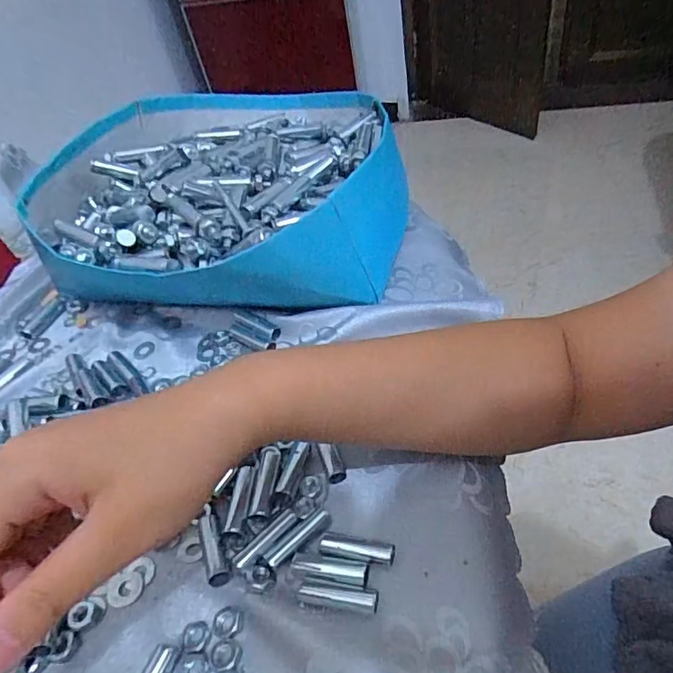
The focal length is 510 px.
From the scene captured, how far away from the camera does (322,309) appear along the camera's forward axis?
39.1 cm

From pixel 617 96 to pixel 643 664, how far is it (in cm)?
270.7

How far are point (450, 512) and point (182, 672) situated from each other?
14.9 cm

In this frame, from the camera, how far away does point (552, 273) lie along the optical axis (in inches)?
62.02

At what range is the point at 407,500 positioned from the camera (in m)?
0.283

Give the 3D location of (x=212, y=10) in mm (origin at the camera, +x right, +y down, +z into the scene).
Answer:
(-384, -1059, 1763)

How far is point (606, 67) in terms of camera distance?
216.9 centimetres

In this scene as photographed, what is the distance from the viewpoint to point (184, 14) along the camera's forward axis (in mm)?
1711

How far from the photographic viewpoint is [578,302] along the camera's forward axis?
156.8 cm

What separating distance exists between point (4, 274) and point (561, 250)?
155.6 cm

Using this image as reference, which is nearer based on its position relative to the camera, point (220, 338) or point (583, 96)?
point (220, 338)

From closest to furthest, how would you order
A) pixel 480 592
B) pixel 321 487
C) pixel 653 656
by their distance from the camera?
1. pixel 480 592
2. pixel 321 487
3. pixel 653 656

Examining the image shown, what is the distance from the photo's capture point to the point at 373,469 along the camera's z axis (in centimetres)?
30.1

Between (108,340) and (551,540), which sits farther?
(551,540)

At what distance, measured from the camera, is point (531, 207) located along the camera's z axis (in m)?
1.833

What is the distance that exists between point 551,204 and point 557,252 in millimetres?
318

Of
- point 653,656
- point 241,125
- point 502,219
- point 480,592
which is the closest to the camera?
point 480,592

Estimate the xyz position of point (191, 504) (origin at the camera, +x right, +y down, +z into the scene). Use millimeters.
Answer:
(-54, 66, 204)

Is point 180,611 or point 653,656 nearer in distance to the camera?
point 180,611

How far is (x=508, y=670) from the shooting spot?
0.729 ft

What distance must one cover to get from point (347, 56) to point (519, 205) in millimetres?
968

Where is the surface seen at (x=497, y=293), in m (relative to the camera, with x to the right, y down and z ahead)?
(0.510, -0.134, 1.529)

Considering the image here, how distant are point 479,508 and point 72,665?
0.215 m
